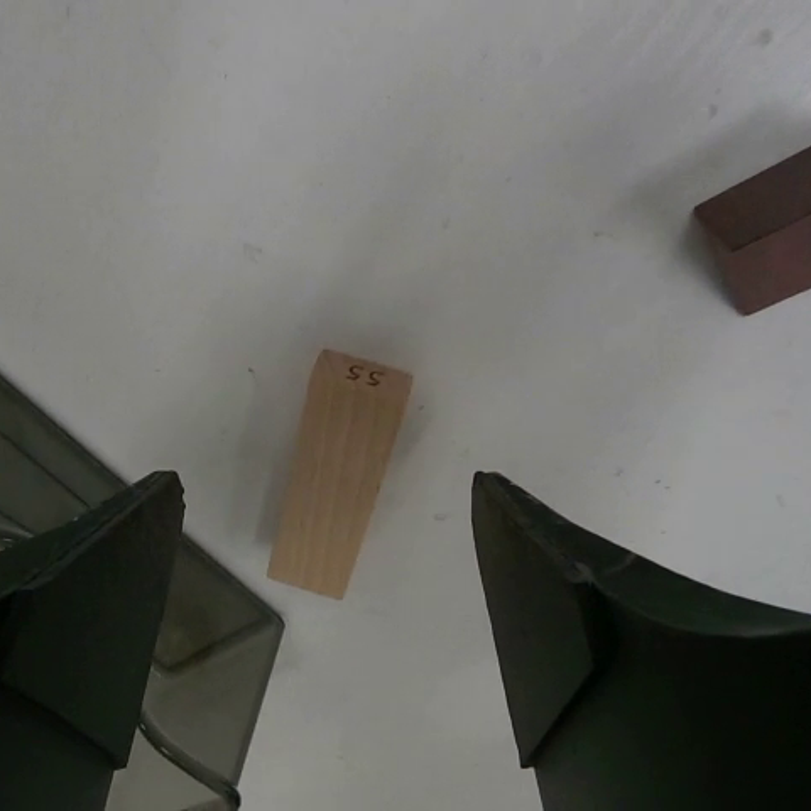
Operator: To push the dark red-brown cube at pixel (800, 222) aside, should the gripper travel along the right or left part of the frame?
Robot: Right.
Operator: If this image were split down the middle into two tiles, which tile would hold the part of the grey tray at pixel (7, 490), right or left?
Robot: Left.
